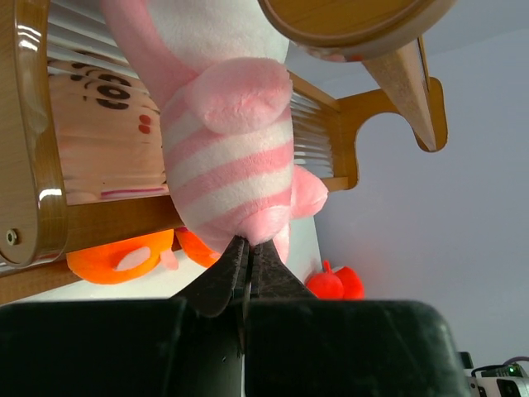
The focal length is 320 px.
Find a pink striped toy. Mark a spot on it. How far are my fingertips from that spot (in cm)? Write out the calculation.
Where the fingertips would meet: pixel (254, 238), depth ≈ 14.9 cm
Pink striped toy: pixel (207, 57), depth ≈ 12.7 cm
Ahead = object depth − fingertip depth = 12.7 − 14.9 = -2.2 cm
Right of the fingertips ≈ -1.8 cm
Down from the fingertips ≈ -7.4 cm
Straight-line distance = √(ahead² + right² + down²) = √((-2.2)² + (-1.8)² + (-7.4)²) = 7.9 cm
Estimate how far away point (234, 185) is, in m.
0.127
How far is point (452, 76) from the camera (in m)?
0.666
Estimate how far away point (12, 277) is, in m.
0.227
